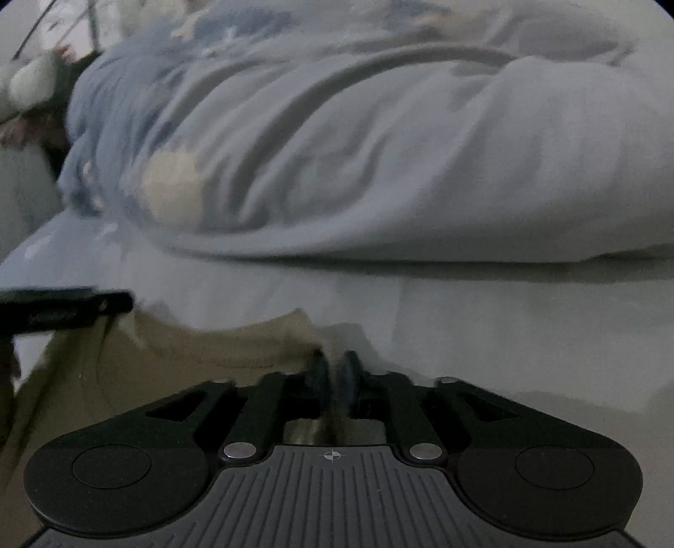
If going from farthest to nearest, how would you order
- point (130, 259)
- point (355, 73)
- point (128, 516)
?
point (130, 259) → point (355, 73) → point (128, 516)

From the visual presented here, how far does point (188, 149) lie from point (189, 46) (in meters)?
0.22

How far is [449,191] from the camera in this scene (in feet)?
0.51

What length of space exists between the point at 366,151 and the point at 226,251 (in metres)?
0.13

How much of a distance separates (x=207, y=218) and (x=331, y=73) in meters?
0.14

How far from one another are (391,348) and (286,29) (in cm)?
40.8

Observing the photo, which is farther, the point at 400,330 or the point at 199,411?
the point at 400,330

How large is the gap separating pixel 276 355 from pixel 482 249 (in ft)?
0.43

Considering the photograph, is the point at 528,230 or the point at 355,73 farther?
the point at 355,73

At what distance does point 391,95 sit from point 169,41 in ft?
1.41

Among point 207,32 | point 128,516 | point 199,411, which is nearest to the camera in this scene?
point 128,516

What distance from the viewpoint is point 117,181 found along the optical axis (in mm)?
291

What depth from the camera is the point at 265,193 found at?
0.674 feet

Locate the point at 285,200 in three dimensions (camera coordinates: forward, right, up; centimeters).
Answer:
(20.3, -3.1, 5.5)

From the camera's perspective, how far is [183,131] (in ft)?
0.75

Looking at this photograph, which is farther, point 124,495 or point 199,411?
point 199,411

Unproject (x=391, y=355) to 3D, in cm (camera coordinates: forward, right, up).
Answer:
(16.0, 3.0, -3.7)

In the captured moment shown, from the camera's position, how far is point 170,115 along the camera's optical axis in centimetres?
23.6

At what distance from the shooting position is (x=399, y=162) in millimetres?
168

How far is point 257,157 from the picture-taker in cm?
19.8

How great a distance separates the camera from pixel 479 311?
173mm

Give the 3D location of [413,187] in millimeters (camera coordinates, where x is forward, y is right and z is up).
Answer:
(166, 44, 53)

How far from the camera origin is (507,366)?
0.467 ft
